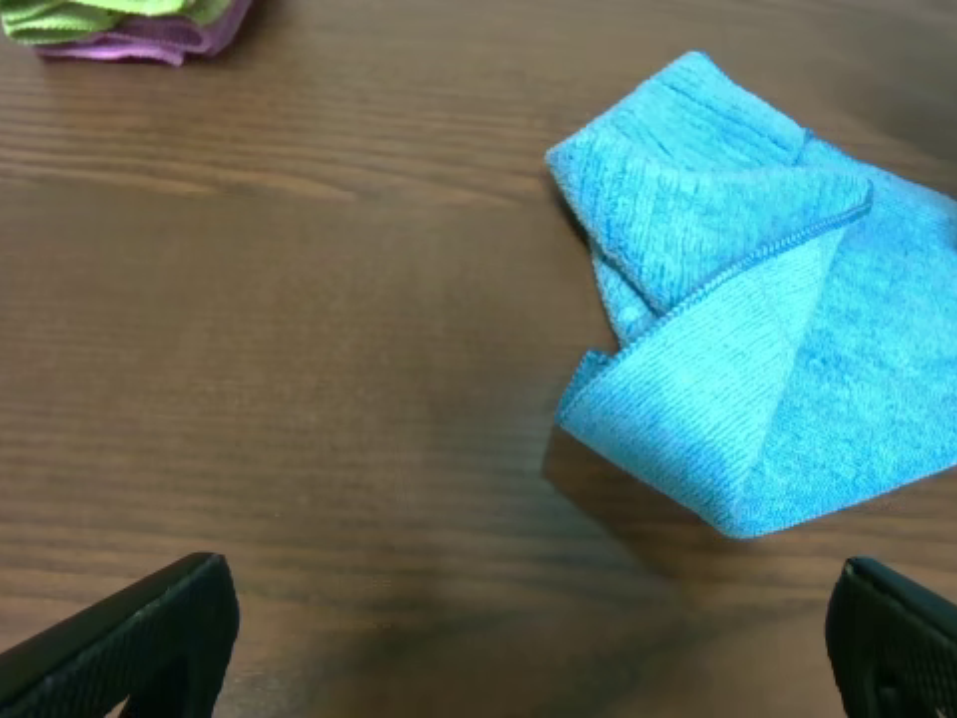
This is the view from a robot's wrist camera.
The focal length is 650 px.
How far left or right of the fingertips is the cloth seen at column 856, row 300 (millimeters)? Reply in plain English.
It comes to 142 millimeters to the right.
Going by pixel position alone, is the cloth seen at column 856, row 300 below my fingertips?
No.
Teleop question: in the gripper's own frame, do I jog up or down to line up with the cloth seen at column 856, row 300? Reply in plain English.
Move down.
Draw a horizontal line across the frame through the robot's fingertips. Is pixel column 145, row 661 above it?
No.
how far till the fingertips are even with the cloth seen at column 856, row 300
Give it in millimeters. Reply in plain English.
Approx. 191 millimeters.
